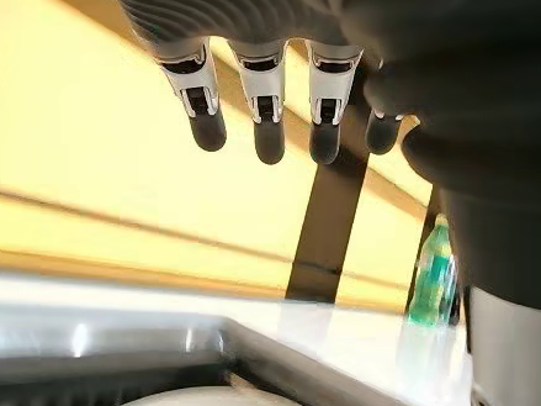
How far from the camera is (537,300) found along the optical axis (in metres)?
0.058

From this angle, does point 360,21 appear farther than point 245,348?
No

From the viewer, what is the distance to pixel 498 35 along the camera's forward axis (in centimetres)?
4.5

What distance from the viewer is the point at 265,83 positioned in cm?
14.1

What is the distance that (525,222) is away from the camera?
53 millimetres

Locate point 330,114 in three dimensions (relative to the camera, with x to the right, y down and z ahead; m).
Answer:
(0.025, -0.036, 0.161)

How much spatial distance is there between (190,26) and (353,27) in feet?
0.117

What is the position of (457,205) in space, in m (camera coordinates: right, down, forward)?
(0.029, 0.000, 0.060)

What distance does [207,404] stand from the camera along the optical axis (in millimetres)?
261

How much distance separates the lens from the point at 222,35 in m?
0.084

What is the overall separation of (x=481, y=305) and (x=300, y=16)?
6.3cm

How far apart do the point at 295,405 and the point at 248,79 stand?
230 millimetres

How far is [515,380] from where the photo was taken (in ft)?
0.221

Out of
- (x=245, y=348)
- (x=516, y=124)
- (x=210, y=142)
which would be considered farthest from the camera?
(x=245, y=348)

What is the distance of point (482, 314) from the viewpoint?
0.067 metres

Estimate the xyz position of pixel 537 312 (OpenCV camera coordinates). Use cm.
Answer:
(4.3, 1.8, 5.9)

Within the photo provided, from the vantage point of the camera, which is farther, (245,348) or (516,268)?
(245,348)

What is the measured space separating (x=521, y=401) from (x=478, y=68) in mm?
62

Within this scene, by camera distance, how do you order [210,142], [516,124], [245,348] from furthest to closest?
[245,348] > [210,142] > [516,124]

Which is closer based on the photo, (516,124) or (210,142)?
(516,124)

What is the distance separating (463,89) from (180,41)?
0.196 feet

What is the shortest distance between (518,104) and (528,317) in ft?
0.118

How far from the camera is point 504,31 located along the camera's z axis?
0.045 metres
